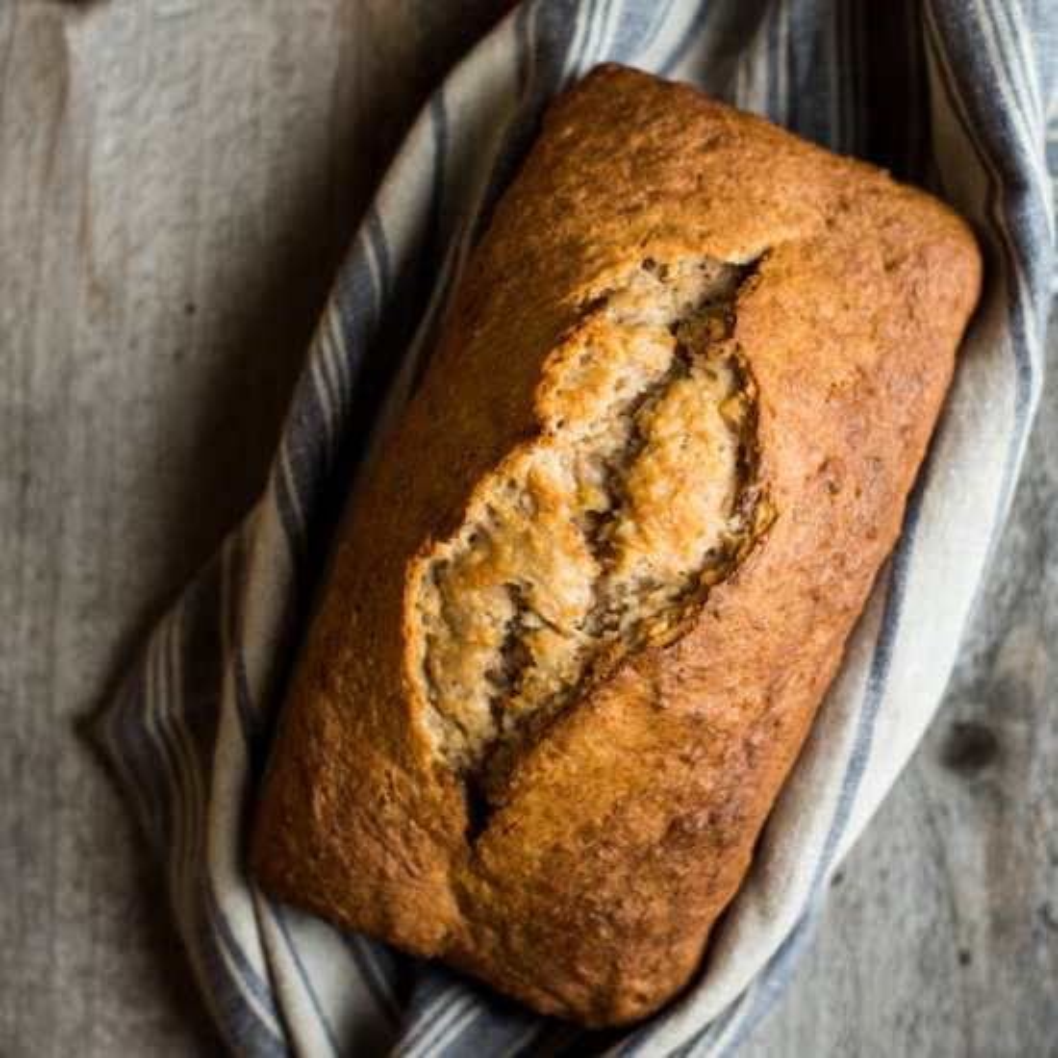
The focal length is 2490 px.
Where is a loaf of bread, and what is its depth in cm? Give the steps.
Pixel: (614, 551)
Edge pixels: (445, 958), (791, 135)
Span in the image = sqrt((791 - 445)^2 + (958 - 135)^2) = 893 px
Real span: about 22.0 cm
Distance = focal length * real span / span in the image = 2490 * 22.0 / 893 = 61.3 cm
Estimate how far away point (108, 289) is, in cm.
76.4
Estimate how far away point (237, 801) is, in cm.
68.4
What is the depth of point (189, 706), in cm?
73.6
